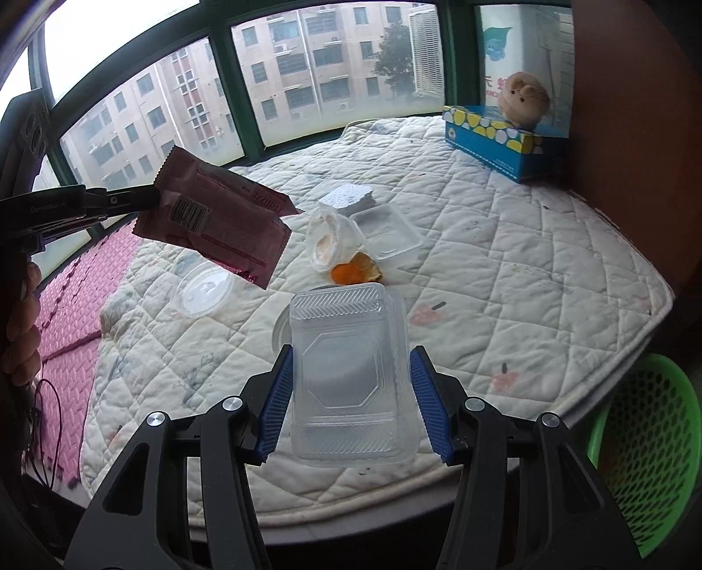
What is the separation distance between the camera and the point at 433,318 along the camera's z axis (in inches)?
9.14

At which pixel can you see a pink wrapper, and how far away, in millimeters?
[215,222], 186 millimeters

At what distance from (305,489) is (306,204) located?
381 mm

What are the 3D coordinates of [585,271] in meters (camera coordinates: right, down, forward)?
(0.268, -0.013, 0.226)

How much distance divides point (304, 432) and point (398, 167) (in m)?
0.457

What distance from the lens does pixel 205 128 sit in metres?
0.554

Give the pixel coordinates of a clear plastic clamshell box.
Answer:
(351, 373)

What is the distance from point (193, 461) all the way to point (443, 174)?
0.511 m

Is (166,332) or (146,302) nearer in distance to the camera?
(166,332)

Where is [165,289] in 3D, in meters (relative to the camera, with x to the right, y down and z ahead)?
(-0.278, 0.009, 0.331)

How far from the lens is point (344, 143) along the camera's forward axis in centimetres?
59.6

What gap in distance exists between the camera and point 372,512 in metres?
0.135

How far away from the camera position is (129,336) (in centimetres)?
27.7

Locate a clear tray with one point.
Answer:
(384, 230)

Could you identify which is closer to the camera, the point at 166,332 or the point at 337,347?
the point at 337,347

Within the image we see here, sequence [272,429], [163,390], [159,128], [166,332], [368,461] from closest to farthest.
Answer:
1. [272,429]
2. [368,461]
3. [163,390]
4. [166,332]
5. [159,128]

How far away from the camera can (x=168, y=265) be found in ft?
1.219

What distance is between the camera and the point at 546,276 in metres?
0.235

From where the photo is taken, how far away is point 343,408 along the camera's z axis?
0.370 ft

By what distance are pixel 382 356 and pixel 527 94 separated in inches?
16.11

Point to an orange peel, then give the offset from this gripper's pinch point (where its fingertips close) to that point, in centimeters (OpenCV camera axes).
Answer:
(353,273), offset (-0.1, -4.6, 12.7)
